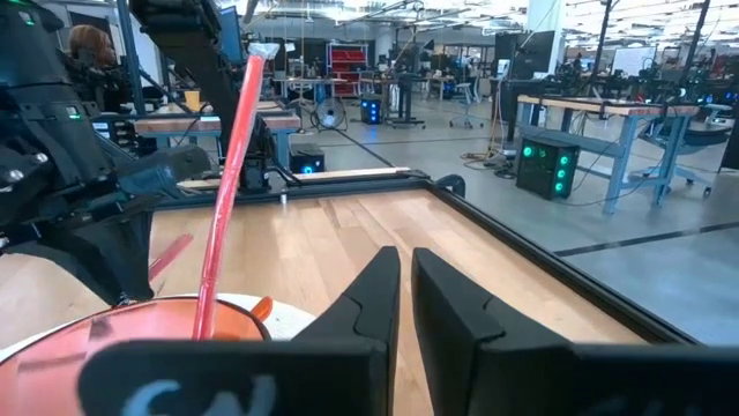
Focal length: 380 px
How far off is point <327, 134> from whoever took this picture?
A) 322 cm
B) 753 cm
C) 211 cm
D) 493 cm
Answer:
D
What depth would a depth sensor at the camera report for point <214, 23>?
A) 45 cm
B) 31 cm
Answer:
A
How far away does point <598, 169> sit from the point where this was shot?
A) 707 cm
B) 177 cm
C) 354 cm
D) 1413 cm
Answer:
C
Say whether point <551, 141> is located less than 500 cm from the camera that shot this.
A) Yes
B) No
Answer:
A
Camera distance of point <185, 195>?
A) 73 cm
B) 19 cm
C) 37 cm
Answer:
A
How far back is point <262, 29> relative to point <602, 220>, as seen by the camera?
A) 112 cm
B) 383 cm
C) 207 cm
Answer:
C
